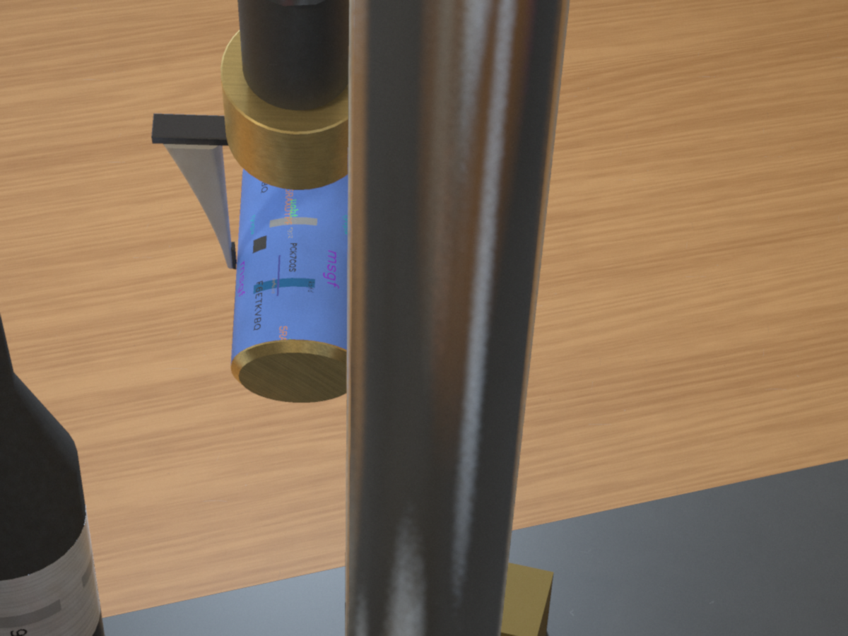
i need the depth for the point at (46, 617)
Answer in inches. Number only.

30.3

Estimate how far from the lens the can at (291, 292) is. Answer in inches. Number only.

31.0

distance from camera to the point at (218, 467)? Answer in inches. Number only.

73.5

I need to know which is nearer the camera, the point at (355, 271) or the point at (97, 562).

point at (355, 271)

